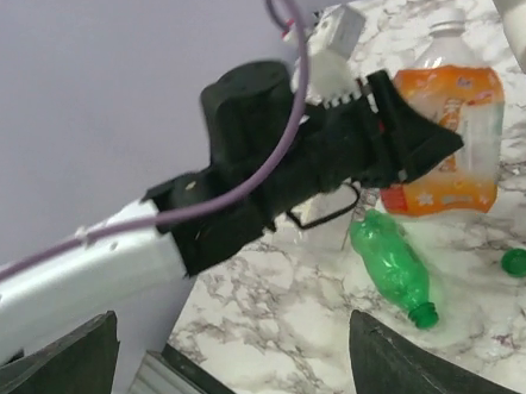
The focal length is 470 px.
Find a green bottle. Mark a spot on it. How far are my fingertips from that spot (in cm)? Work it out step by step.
Where the fingertips would meet: at (231, 325), depth ≈ 14.9 cm
Green bottle: at (398, 273), depth ≈ 53.0 cm
Forward = object depth - fingertip depth = 53.0 - 14.9 = 38.1 cm
Right of the fingertips ≈ 17.4 cm
Down from the fingertips ≈ -0.9 cm
Distance = sqrt(forward^2 + right^2 + down^2) = sqrt(38.1^2 + 17.4^2 + (-0.9)^2) = 41.9 cm
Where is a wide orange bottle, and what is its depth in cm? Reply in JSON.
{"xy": [449, 85], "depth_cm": 41.9}
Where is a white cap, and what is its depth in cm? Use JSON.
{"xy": [454, 23], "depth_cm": 43.3}
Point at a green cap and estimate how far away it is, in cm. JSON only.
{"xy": [517, 261], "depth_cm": 48.9}
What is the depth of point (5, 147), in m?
0.644
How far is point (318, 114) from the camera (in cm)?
40.7
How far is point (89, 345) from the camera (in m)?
0.123
